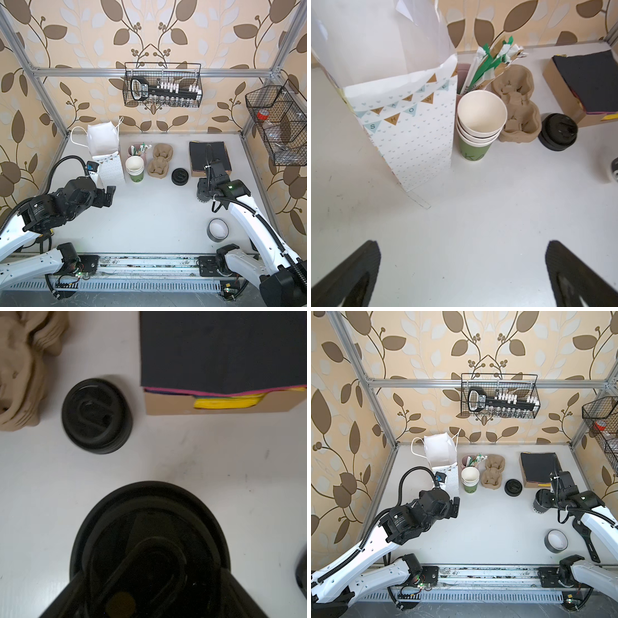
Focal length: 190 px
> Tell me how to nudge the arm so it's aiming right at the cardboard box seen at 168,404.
2.3 centimetres right, 5.5 centimetres up
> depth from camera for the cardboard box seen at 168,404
23.7 centimetres
